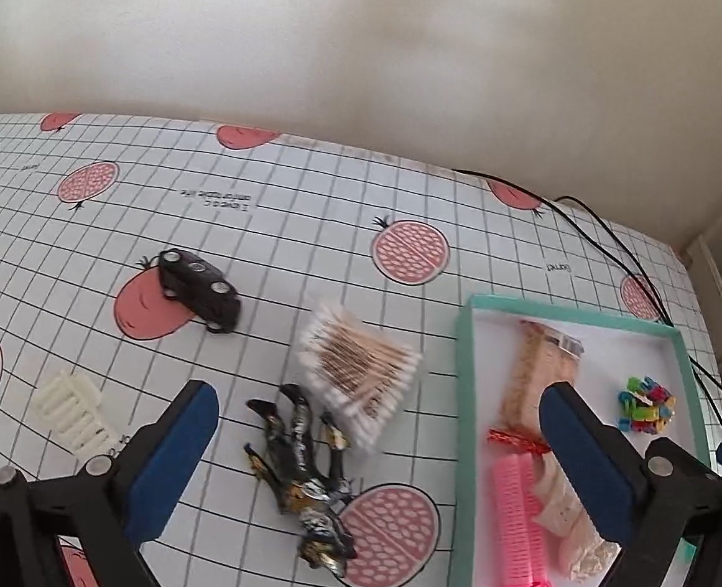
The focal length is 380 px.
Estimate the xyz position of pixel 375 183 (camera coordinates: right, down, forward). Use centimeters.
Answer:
(1.3, -10.0, 34.2)

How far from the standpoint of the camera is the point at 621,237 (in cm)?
36.5

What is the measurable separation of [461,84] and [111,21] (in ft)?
1.483

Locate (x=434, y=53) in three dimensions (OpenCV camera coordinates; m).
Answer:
(0.074, -0.249, 0.336)

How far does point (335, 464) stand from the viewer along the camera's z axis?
18.1 centimetres

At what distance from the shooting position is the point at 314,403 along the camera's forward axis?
196mm

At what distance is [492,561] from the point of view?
177 millimetres

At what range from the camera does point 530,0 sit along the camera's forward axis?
26.4 cm

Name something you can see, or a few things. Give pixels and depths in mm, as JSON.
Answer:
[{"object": "cotton swab pack", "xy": [356, 367], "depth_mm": 209}, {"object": "tabletop", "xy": [266, 220], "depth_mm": 299}]

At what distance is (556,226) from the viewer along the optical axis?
13.99 inches

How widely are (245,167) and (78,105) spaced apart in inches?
14.96

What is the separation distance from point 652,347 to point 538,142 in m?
0.265

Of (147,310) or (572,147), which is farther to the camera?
(572,147)

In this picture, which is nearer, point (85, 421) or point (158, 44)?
point (85, 421)

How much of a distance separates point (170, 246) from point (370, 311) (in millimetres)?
162

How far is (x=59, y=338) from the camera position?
210 millimetres

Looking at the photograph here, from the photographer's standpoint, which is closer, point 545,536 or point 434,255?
point 545,536

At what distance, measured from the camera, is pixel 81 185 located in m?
0.290
